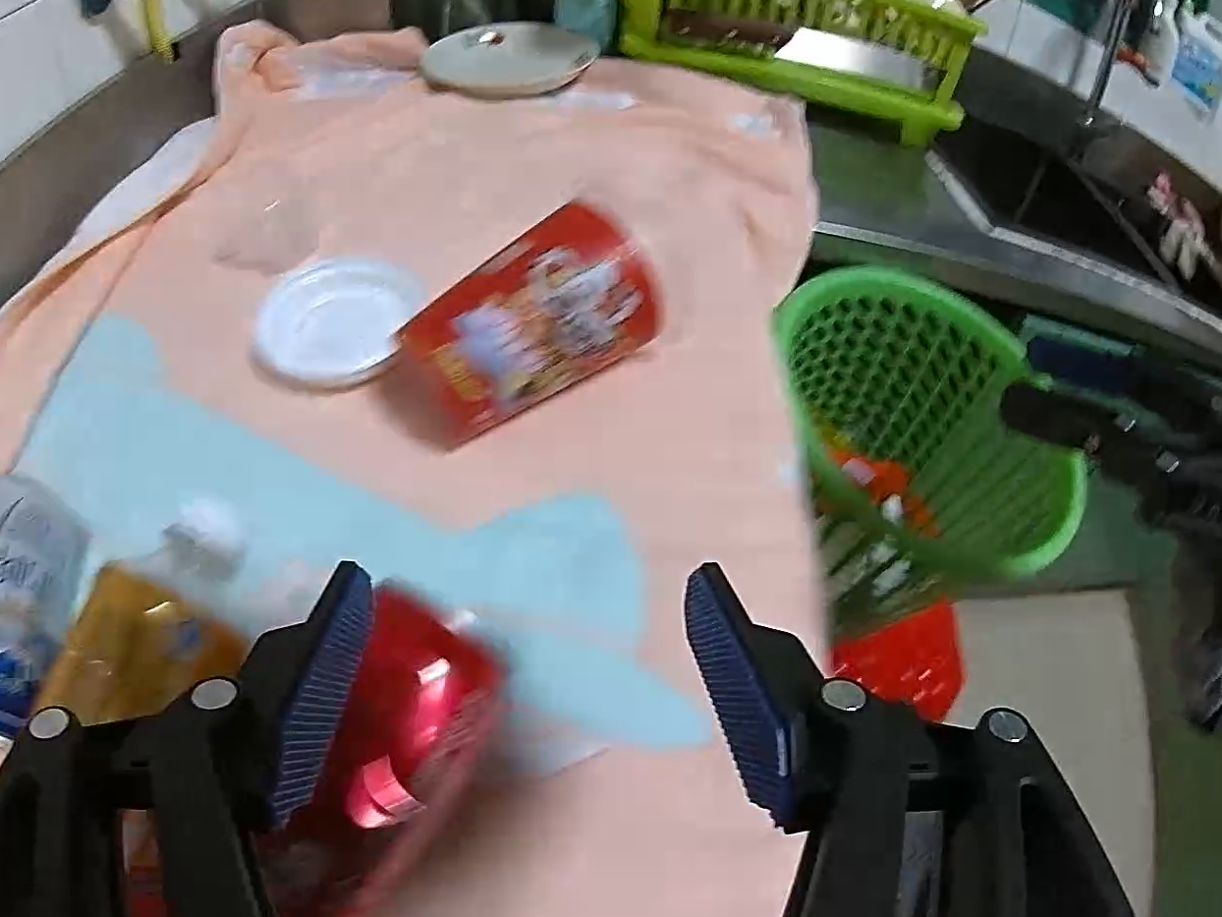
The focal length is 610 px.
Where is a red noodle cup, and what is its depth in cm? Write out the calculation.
Pixel: (539, 324)
Opposite edges: (430, 402), (638, 250)
Apparent span = sqrt((638 - 430)^2 + (402 - 250)^2) = 258 px
Physical span: about 10.7 cm
Distance = focal length * physical span / apparent span = 610 * 10.7 / 258 = 25.3 cm
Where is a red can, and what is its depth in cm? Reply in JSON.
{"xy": [407, 727], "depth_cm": 14.2}
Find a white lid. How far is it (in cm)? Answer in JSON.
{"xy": [333, 319], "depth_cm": 31.9}
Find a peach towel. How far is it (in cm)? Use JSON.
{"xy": [525, 197], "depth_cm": 40.6}
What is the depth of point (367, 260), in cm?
33.9
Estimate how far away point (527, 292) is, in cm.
24.1
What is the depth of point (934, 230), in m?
0.43
